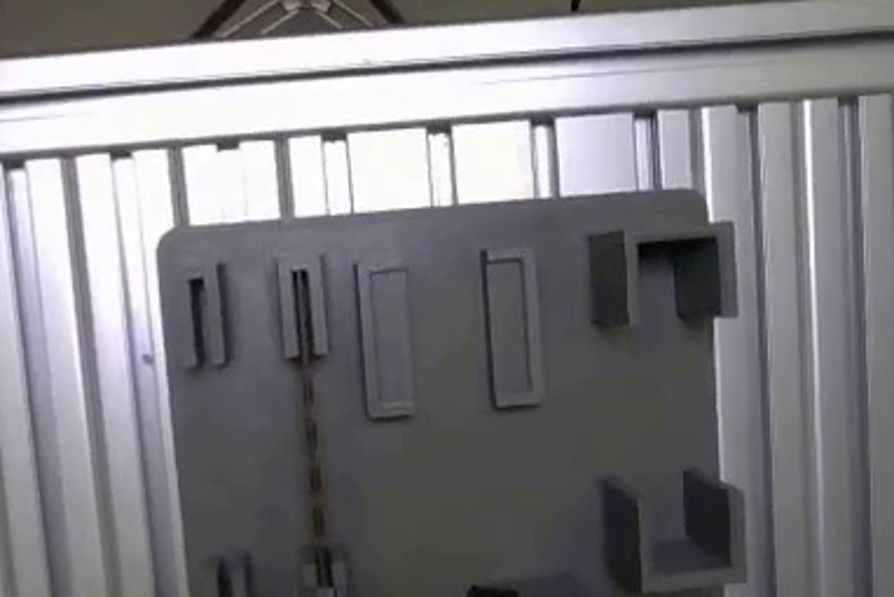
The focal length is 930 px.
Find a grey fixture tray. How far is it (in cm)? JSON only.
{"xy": [511, 352], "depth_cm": 33.9}
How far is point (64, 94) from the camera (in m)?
0.34
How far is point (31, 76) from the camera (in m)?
0.34
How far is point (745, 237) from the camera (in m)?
0.35
